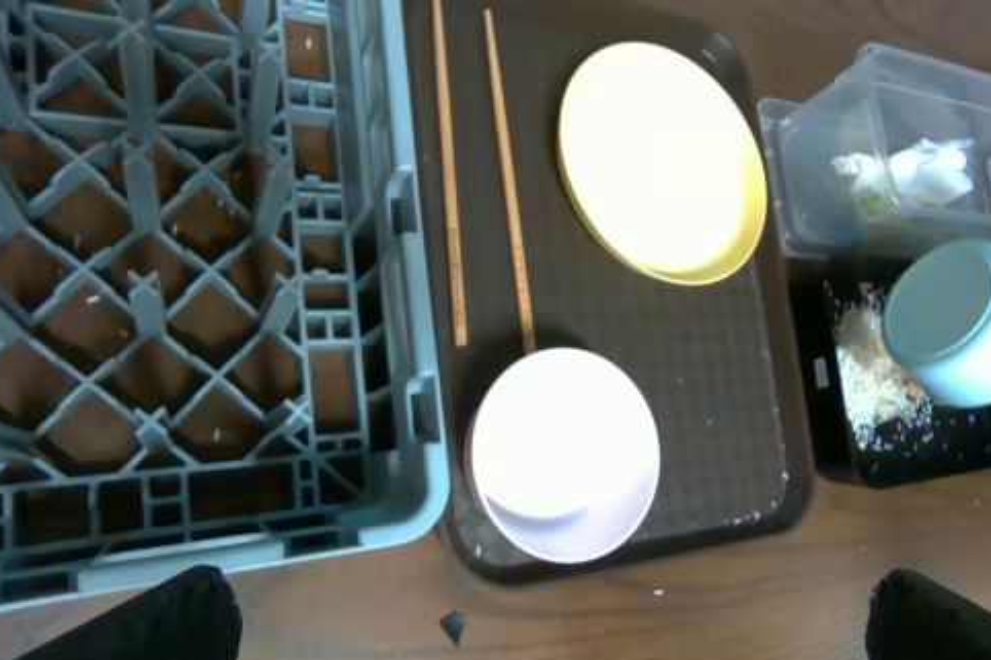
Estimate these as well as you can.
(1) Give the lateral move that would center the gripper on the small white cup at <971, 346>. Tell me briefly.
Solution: 10.5 inches to the right, more or less.
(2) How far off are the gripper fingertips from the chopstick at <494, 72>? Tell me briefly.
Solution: Around 16.6 inches, I'd say.
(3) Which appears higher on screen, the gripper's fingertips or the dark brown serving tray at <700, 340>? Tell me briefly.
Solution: In the shot, the dark brown serving tray at <700, 340> appears higher than the gripper's fingertips.
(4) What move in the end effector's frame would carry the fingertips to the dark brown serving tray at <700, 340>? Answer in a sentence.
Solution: You'd move 4.6 inches to the right, 4.9 inches down and 15.1 inches forward.
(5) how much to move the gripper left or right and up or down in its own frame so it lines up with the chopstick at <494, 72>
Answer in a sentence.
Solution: Aligning the claw with the chopstick at <494, 72> in the gripper's own frame takes 1.3 inches to the left and 2.2 inches up.
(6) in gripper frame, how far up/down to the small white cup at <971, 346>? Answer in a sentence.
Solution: The TCP, moving up or down in gripper coordinates to center on the small white cup at <971, 346>, needs to go 3.8 inches down.
